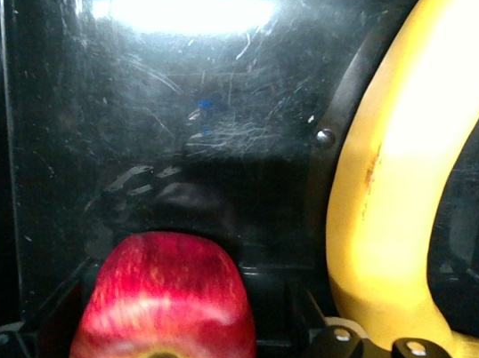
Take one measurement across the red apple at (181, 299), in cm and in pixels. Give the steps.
True size ≈ 5.7 cm
Edge pixels: (89, 299), (247, 299)
Apparent size = 247 - 89 = 158 px
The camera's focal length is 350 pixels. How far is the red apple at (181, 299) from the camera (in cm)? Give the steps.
Depth = focal length × true size / apparent size = 350 × 5.7 / 158 = 12.6 cm
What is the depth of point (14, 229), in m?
0.171
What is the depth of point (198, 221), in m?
0.166
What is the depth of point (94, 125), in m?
0.160
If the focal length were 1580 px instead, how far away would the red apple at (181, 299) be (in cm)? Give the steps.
Depth = focal length × true size / apparent size = 1580 × 5.7 / 158 = 57.0 cm
